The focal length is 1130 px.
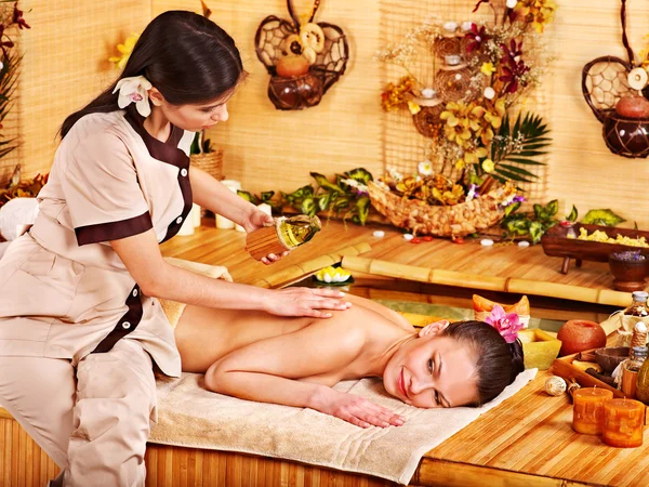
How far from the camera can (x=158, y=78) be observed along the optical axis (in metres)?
3.03

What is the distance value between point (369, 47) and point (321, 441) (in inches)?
132

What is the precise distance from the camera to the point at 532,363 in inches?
154

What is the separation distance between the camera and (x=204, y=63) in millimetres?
2980

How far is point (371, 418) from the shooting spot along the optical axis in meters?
3.32

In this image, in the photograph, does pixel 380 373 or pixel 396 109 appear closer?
pixel 380 373

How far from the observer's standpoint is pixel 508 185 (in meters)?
5.78

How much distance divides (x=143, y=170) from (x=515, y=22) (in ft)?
10.0

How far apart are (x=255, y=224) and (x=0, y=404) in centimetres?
99

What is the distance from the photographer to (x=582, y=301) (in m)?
5.09

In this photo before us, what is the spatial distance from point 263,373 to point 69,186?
0.86 meters

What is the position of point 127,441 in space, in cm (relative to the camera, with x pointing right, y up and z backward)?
(-55, -55, -315)

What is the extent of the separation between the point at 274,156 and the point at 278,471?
338 cm

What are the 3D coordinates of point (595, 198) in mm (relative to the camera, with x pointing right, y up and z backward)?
(1379, 228, -5750)

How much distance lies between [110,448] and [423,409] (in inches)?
37.4

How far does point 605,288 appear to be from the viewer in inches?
199

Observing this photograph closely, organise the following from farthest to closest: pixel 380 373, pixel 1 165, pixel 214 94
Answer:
pixel 1 165 → pixel 380 373 → pixel 214 94

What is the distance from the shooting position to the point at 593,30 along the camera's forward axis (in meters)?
5.58

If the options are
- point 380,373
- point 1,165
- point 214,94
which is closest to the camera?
point 214,94

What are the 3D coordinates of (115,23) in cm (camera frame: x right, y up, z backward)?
(-115, 121, -620)

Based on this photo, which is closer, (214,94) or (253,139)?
(214,94)

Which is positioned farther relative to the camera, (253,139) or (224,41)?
(253,139)

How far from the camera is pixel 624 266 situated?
4.96 metres
